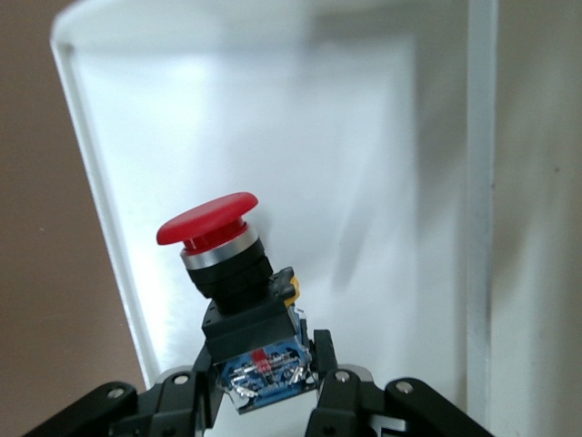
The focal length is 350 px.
what depth is the red button at pixel 233,281 at
1. 6.3 centimeters
2. 12.4 centimeters
-> 2. 12.4 centimeters
The spot at pixel 8,186 — depth?
1. 6.9 centimeters
2. 30.6 centimeters
3. 14.5 centimeters
-> 2. 30.6 centimeters
Compute the depth of the spot at pixel 212,414 in camera coordinates.
1. 22.9 centimeters
2. 7.0 centimeters
3. 12.6 centimeters
-> 3. 12.6 centimeters
Quick check: how far is the red button at pixel 233,281 from the spot at pixel 476,320?
1. 21.7 centimeters
2. 13.8 centimeters
3. 34.1 centimeters
4. 53.7 centimeters
-> 2. 13.8 centimeters
Report the depth value at the spot at pixel 147,149.
1. 30.0 centimeters
2. 17.6 centimeters
-> 2. 17.6 centimeters
i need the depth for the spot at pixel 476,320
1. 18.6 centimeters
2. 50.0 centimeters
3. 11.3 centimeters
4. 30.5 centimeters
-> 1. 18.6 centimeters
How far is the spot at pixel 69,61 located from the spot at pixel 437,274?
1. 10.6 centimeters
2. 22.6 centimeters
3. 102.1 centimeters
4. 48.0 centimeters
-> 2. 22.6 centimeters
